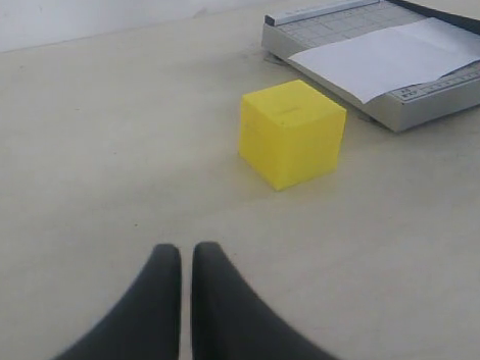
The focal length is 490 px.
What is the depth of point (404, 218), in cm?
37.6
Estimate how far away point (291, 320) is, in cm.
30.4
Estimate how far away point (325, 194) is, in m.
0.398
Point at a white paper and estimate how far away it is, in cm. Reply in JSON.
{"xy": [379, 62], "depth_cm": 49.9}
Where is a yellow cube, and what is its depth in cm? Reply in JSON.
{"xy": [290, 125], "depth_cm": 36.8}
